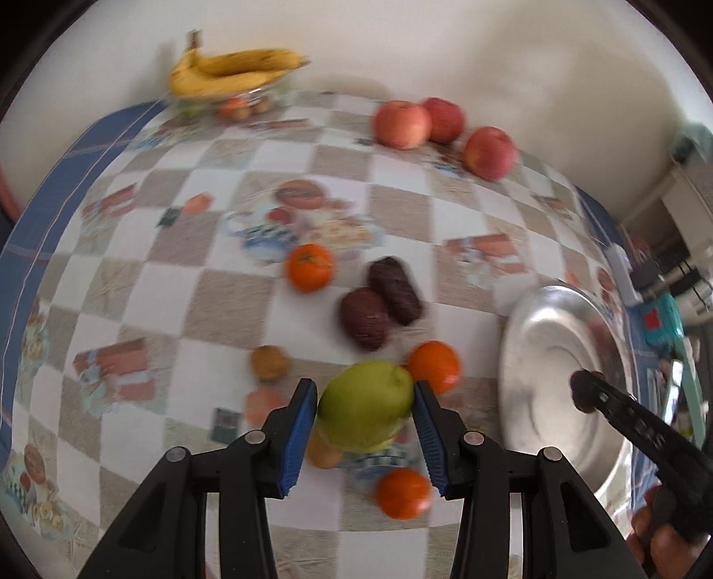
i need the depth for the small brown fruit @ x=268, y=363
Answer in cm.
16.5 cm.
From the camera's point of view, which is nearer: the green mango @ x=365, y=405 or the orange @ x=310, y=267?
The green mango.
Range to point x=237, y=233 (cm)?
21.8 cm.
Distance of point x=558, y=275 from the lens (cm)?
27.5 cm.
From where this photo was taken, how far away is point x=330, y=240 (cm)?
23.2 cm.
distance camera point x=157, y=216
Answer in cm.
20.7 cm.
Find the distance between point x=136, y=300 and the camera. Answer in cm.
17.6 cm.
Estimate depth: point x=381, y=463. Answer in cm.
17.1 cm.
